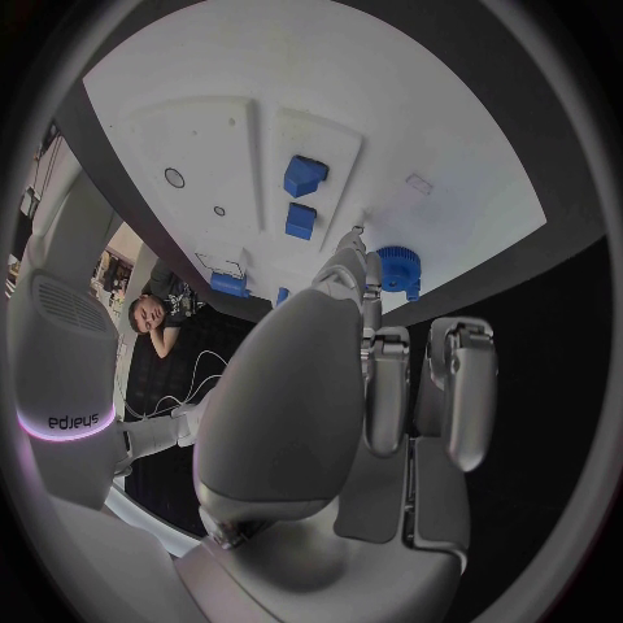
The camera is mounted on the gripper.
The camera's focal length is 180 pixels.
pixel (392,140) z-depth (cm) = 7.7
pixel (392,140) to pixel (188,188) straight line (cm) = 16.7
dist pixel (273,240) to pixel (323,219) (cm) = 7.5
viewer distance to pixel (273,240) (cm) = 18.7
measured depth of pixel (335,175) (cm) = 10.0
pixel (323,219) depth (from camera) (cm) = 13.6
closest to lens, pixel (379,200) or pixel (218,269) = pixel (379,200)
